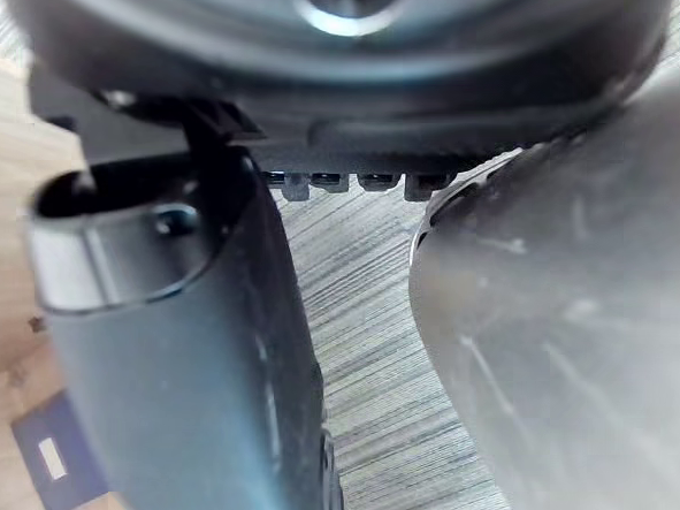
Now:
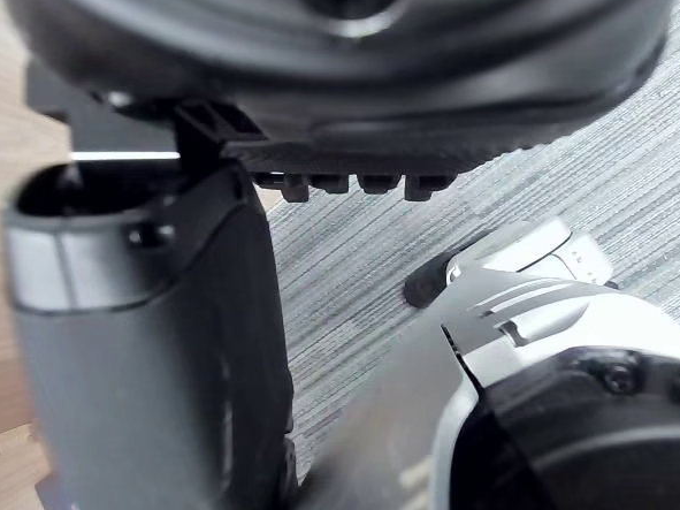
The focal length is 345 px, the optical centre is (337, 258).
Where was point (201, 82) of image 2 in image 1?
on the gripper
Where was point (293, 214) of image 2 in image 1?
hidden
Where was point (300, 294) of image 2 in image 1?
hidden
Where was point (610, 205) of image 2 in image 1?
hidden
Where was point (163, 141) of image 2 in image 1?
moved
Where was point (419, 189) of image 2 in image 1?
on the gripper
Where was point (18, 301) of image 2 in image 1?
on the gripper
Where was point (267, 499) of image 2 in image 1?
on the gripper
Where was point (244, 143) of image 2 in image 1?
on the gripper
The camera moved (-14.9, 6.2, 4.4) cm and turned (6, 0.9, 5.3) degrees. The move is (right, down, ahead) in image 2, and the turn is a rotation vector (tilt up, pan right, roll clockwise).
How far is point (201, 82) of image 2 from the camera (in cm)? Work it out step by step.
Match in image 1: it moves with the camera, so can't triangulate
Estimated depth ≈ 4.6 cm
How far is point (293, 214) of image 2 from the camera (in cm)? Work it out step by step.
Match in image 1: hidden, so can't triangulate
Estimated depth ≈ 65.2 cm
